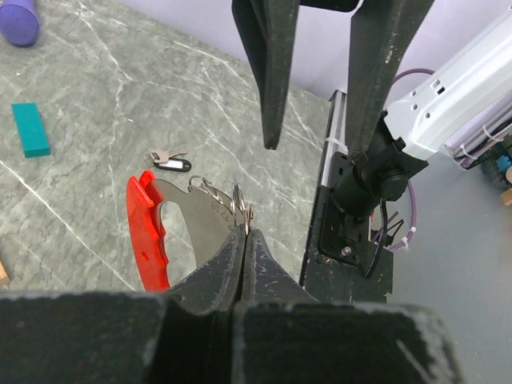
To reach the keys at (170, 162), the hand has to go left.
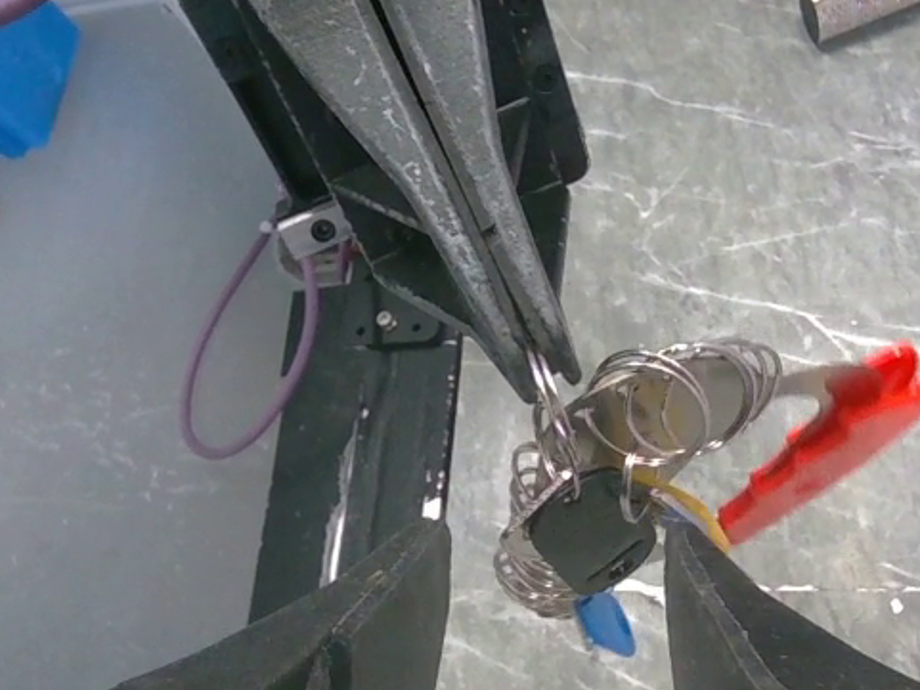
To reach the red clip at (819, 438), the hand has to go right.
